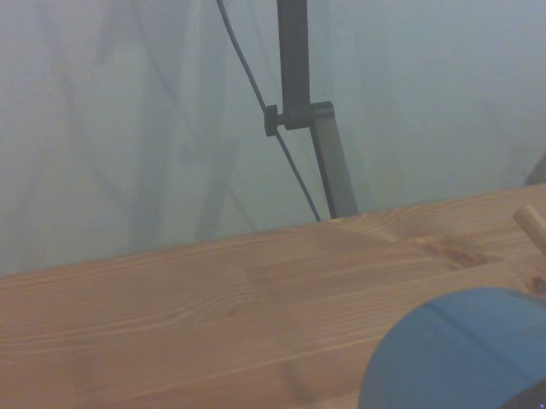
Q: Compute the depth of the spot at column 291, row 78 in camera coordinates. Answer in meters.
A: 0.528
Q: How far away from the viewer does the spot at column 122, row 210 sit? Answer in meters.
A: 0.747
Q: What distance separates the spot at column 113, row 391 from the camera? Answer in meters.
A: 0.333
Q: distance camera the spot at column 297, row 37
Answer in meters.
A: 0.507
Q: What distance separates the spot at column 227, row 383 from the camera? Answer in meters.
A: 0.340
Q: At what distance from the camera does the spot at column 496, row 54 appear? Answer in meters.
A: 0.763
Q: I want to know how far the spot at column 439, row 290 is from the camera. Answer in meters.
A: 0.407
